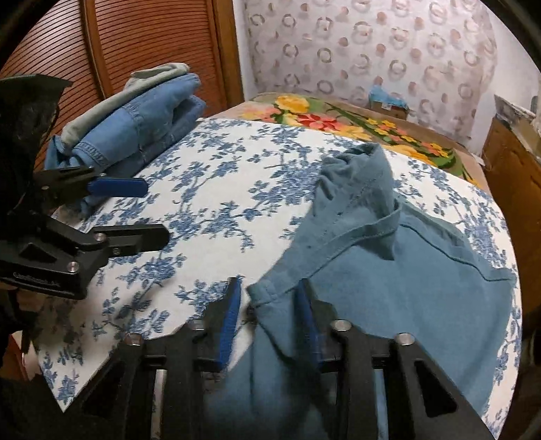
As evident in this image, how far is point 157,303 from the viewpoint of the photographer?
0.133 m

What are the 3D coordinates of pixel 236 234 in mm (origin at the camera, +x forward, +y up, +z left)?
(171, -11, 26)

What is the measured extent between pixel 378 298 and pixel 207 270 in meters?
0.115

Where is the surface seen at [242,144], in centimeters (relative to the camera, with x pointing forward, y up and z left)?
(27.3, 9.6, 3.5)

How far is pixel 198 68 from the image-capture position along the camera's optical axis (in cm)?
91.5

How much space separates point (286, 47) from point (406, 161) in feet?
6.539

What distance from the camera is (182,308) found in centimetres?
13.1

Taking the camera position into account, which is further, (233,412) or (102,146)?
(102,146)

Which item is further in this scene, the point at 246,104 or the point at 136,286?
the point at 246,104

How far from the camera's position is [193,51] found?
83.3 centimetres

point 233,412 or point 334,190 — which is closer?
point 233,412

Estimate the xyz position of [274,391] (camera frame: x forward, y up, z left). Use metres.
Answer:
(0.087, -0.085, -0.002)

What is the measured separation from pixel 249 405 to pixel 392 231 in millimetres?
145

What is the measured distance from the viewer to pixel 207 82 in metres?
1.018

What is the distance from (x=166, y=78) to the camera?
246 millimetres

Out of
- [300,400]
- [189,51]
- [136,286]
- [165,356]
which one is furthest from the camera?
[189,51]

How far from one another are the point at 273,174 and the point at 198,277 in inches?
4.98

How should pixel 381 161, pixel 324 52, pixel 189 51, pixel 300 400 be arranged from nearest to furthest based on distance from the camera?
pixel 300 400, pixel 381 161, pixel 189 51, pixel 324 52

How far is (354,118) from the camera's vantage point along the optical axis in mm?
1021

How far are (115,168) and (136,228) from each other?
17.3cm

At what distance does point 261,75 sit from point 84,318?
2.318 metres

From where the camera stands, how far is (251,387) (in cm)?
9.0

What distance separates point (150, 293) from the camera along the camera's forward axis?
0.137m
